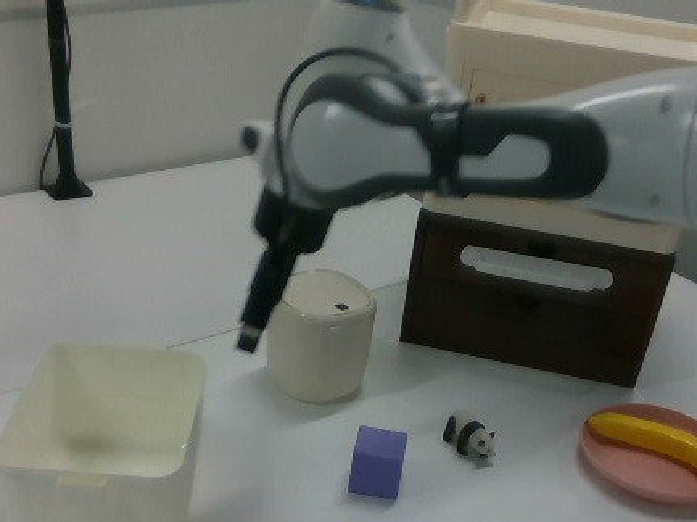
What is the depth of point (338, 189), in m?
0.763
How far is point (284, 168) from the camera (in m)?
0.892
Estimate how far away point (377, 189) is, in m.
0.754
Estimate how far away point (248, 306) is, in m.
0.940
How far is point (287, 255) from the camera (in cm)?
94.3
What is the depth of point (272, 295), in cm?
93.1
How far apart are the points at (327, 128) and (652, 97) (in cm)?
23.4
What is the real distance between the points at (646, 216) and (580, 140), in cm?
8.0
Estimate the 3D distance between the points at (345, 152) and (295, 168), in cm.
5.2
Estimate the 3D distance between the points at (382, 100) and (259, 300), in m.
0.260
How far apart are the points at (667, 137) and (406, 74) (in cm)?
24.8
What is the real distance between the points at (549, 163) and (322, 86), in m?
0.193
